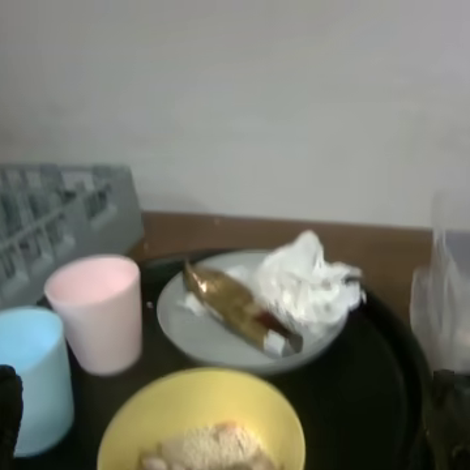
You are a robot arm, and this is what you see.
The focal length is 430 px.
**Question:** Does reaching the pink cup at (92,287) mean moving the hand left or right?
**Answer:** left

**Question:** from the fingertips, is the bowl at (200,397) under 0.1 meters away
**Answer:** no

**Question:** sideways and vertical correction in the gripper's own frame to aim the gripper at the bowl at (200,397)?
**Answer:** 0.016 meters left and 0.161 meters down

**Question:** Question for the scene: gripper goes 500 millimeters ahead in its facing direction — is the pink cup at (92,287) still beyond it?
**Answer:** no

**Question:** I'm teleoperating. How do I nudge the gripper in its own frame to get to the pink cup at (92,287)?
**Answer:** 0.118 meters left, 0.132 meters down and 0.255 meters forward

